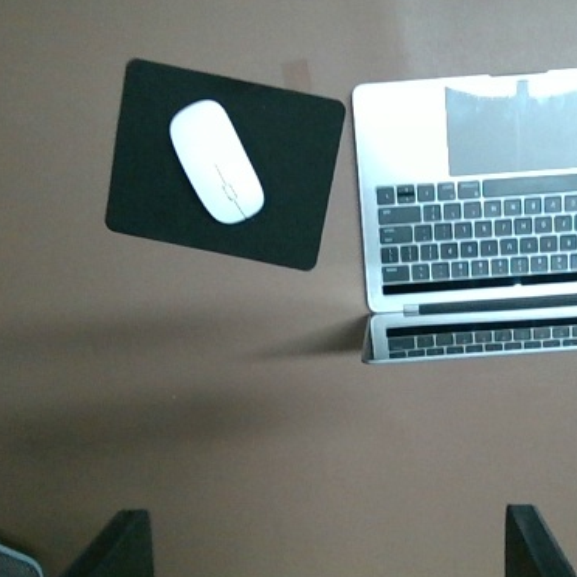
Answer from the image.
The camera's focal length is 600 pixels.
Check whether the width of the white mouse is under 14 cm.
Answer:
Yes
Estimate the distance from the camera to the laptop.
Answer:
55.9 cm from the camera.
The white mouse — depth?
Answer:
Estimated at 53.8 cm.
